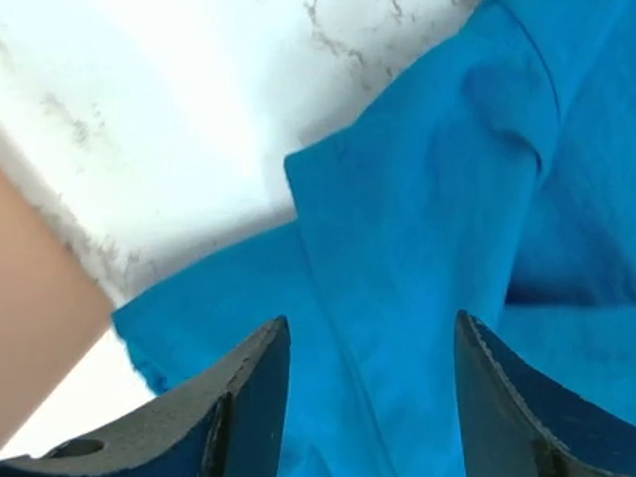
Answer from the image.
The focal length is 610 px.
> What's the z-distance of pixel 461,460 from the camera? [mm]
Somewhere near 222mm.
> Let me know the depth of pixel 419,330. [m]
Roughly 0.193m from the viewpoint.
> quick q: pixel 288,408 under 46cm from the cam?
Yes.
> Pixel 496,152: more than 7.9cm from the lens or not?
Yes.
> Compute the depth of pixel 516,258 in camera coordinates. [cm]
The depth is 18.9cm.
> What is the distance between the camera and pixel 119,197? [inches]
8.6in, roughly.
